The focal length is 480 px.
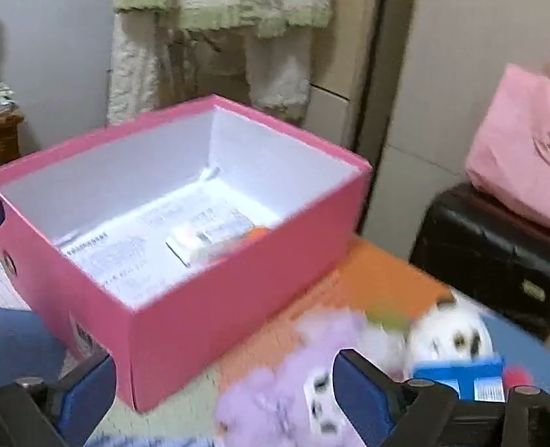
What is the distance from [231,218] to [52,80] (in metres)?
1.304

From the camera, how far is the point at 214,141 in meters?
0.576

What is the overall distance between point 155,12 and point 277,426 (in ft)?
3.182

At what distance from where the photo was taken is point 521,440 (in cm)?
6.8

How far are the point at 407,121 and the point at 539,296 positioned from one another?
0.525 meters

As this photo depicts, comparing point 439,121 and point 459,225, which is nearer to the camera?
point 459,225

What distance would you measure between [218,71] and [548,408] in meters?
1.588

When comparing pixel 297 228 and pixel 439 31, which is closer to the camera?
pixel 297 228

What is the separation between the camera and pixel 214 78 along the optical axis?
1.585 meters

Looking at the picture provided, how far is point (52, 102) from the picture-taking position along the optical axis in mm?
1525

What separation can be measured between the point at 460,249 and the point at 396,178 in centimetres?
34.0

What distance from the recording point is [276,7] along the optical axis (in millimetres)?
1145

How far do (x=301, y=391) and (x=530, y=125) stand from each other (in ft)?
2.673

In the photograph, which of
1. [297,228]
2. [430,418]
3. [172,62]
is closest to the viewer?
[430,418]

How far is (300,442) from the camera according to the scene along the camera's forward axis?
310mm

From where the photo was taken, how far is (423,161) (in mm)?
1161

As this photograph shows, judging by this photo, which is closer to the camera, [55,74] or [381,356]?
[381,356]

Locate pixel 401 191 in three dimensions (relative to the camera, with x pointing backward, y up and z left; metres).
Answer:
(-1.230, 0.084, -0.328)

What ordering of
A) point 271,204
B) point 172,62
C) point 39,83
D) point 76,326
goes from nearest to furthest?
1. point 76,326
2. point 271,204
3. point 39,83
4. point 172,62

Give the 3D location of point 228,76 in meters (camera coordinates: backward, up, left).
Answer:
(-1.544, 0.483, 0.145)

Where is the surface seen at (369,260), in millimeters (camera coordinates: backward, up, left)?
(-526, -40, -104)

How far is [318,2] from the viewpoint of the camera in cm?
113.8

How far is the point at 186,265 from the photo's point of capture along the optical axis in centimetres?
46.2
